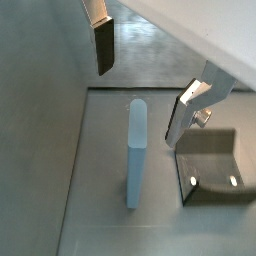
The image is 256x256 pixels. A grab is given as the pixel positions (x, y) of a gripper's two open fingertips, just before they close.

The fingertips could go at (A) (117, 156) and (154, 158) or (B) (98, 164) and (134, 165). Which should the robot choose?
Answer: A

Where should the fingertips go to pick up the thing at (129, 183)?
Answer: [[119, 140], [153, 143]]

